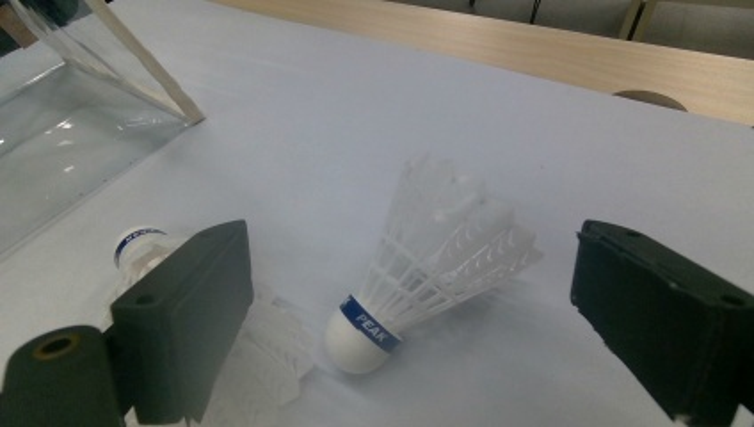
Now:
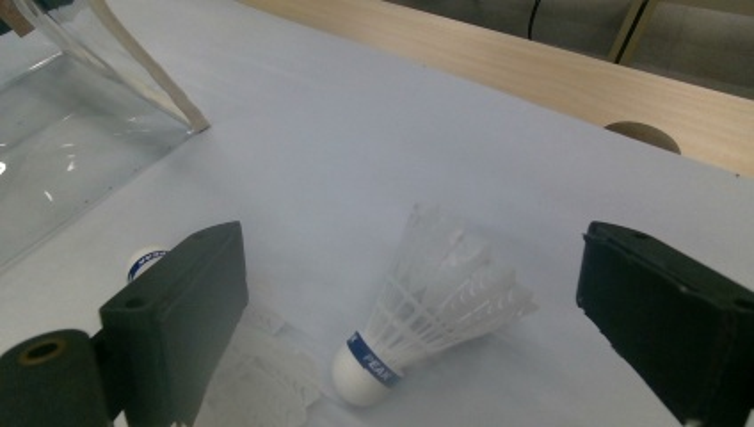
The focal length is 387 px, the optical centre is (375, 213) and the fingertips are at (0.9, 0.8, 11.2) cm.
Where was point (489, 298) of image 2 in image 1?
[488, 242]
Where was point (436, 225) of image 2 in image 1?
[427, 170]
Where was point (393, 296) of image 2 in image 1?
[386, 251]
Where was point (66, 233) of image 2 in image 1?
[59, 225]
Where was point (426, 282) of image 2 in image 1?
[419, 231]
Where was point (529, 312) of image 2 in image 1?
[532, 260]
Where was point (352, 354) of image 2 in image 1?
[346, 317]
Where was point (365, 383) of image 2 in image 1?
[360, 346]
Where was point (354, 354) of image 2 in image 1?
[347, 316]
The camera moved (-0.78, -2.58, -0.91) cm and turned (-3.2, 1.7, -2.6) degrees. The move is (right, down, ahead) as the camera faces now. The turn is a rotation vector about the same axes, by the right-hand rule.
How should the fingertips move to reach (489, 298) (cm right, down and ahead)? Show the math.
Same point in image 1: (488, 242)
Lens distortion: small
Corrected for the turn = (488, 242) rotated by (3.2, -1.7, 2.6) degrees = (474, 225)
Shift in y = 225 - 298 = -73 px
Pixels from centre = 225 - 213 = 12 px
Depth = (focal length · move down - pixels from centre · move ahead) / shift = (387 · (-2.58) - 12 · (-0.91)) / (-73) = (-998.46 - (-10.92)) / (-73) = -987.54 / (-73) = 13.5 cm
Right of the camera = (x - centre x) · depth / focal length = (489 - 375) · 13.5 / 387 = 4.0 cm
Down from the camera = (y - centre y) · depth / focal length = (298 - 213) · 13.5 / 387 = 3.0 cm
From the fingertips = (right, down, depth) - fingertips = (4.0, 3.0, 13.5) - (0.9, 0.8, 11.2) = (3.1, 2.2, 2.3) cm
Is that point where the fingertips would close? no
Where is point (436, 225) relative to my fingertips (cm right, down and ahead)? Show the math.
Same point in image 1: (427, 170)
Lens distortion: small
Corrected for the turn = (427, 170) rotated by (3.2, -1.7, 2.6) degrees = (418, 150)
Shift in y = 150 - 225 = -75 px
Pixels from centre = 150 - 213 = -63 px
Depth = (focal length · move down - pixels from centre · move ahead) / shift = (387 · (-2.58) - (-63) · (-0.91)) / (-75) = (-998.46 - 57.33) / (-75) = -1055.79 / (-75) = 14.1 cm
Right of the camera = (x - centre x) · depth / focal length = (436 - 375) · 14.1 / 387 = 2.2 cm
Down from the camera = (y - centre y) · depth / focal length = (225 - 213) · 14.1 / 387 = 0.4 cm
From the fingertips = (right, down, depth) - fingertips = (2.2, 0.4, 14.1) - (0.9, 0.8, 11.2) = (1.3, -0.4, 2.9) cm
Is that point where the fingertips would close? no
